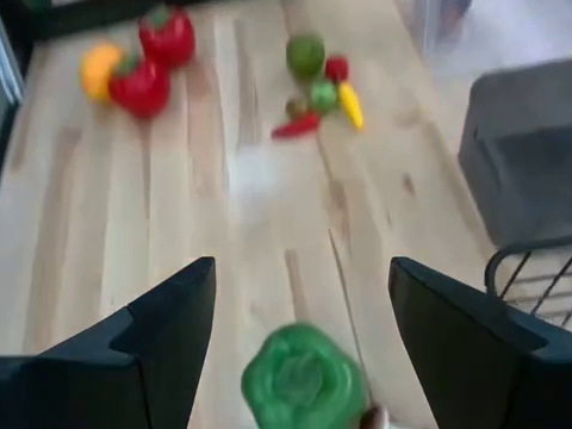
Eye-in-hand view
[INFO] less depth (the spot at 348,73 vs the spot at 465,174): The spot at 465,174
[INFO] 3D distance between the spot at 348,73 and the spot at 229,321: 30.9 cm
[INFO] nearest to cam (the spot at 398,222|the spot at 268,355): The spot at 268,355
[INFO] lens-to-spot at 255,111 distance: 44.5 cm
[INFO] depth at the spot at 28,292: 37.0 cm
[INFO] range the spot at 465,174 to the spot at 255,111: 23.2 cm
